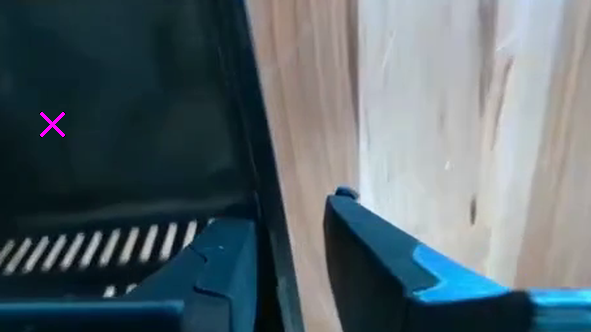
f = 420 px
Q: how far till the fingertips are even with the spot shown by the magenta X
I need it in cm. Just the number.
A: 3.6
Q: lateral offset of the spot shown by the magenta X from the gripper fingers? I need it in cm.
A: 7.7 to the left
